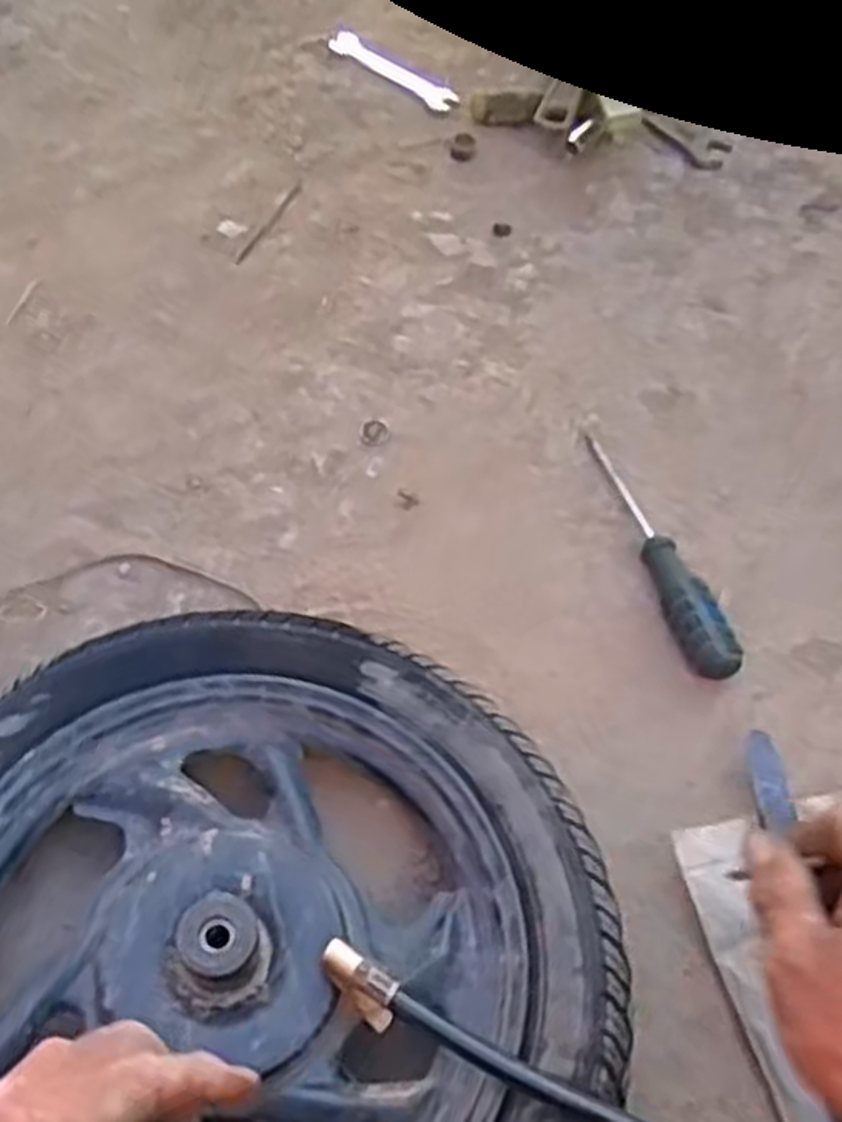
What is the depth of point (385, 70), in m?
0.960
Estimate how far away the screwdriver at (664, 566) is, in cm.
64.5
